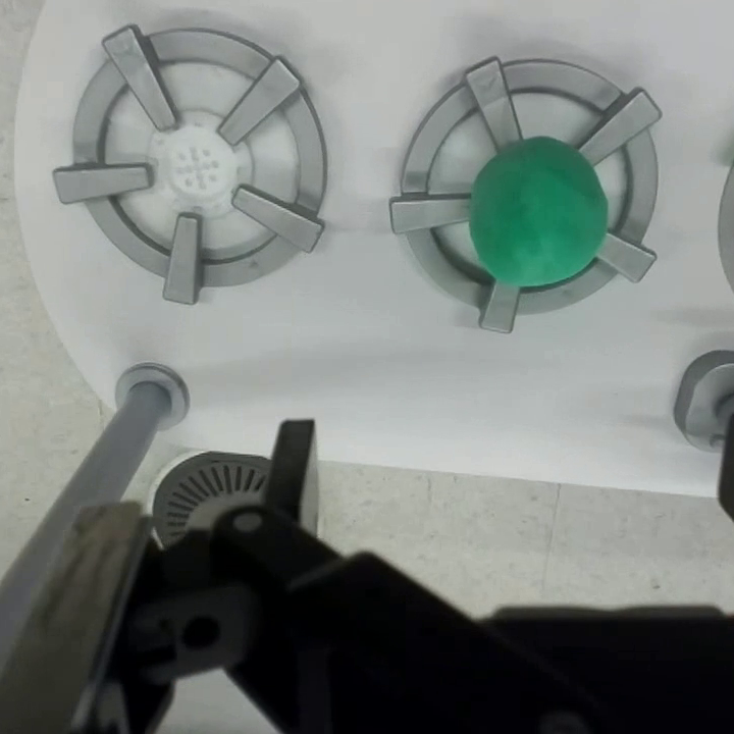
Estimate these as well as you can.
If only the left half of the picture were blacked out, would the green ball be mostly blacked out too?
A) no
B) yes
A) no
If one sentence says the green ball is not left of centre and another says the green ball is not right of centre, which sentence is wrong, the first or the second?
A) the second
B) the first
A) the second
